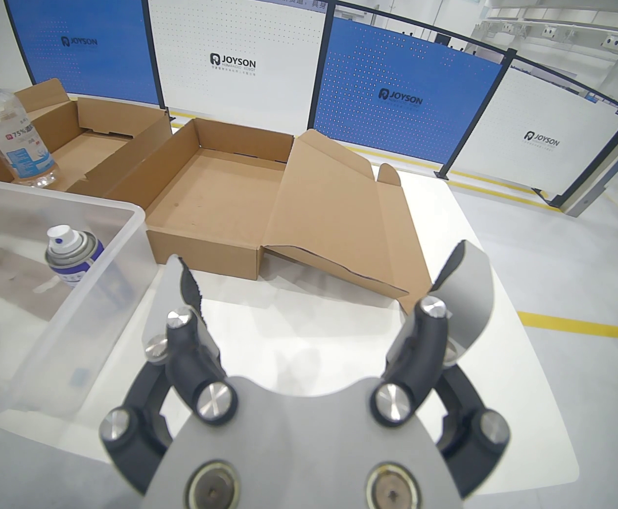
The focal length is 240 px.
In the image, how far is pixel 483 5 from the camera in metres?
1.95

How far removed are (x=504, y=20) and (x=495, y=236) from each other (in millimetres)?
2213

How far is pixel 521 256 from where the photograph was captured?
1667 mm

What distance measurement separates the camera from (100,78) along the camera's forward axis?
2.05 m

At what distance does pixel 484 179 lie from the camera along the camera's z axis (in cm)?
240.7

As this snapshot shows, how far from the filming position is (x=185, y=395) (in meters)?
0.06

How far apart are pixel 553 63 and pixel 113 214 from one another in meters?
3.56

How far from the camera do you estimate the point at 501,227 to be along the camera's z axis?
6.171 feet

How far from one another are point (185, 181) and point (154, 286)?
224 mm

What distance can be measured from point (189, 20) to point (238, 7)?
0.43 m

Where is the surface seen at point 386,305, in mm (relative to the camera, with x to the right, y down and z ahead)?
(107, 71, 327)

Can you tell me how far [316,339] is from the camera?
0.926ft

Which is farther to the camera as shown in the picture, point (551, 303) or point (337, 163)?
point (551, 303)

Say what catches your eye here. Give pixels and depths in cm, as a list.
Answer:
- white-capped spray can [75,254]: 19.0 cm

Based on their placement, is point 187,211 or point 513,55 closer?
point 187,211

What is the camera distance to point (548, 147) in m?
2.02

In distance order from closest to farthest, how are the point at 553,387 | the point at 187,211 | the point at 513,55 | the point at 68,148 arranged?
the point at 187,211
the point at 68,148
the point at 553,387
the point at 513,55

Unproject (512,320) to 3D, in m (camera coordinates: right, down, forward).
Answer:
(0.309, 0.101, 0.345)
